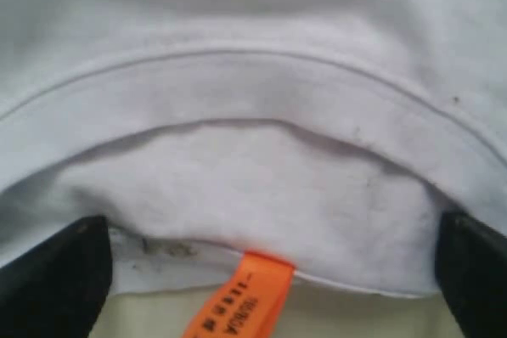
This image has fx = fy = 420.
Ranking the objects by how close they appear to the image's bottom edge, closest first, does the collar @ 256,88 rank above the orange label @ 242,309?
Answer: No.
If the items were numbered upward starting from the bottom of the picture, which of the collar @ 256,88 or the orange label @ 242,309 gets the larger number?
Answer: The collar.
